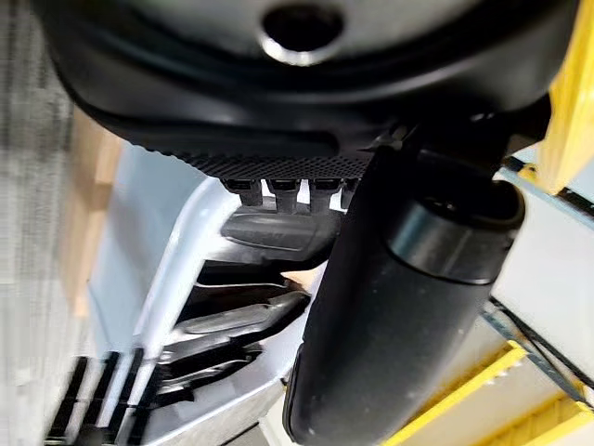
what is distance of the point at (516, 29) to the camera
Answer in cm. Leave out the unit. 3.9
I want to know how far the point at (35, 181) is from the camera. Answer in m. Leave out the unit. 0.499
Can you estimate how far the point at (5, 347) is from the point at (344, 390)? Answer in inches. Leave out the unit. 39.2
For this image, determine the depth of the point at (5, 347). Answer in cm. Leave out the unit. 67.1
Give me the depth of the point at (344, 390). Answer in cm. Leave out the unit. 7.0
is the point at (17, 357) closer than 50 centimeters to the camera no
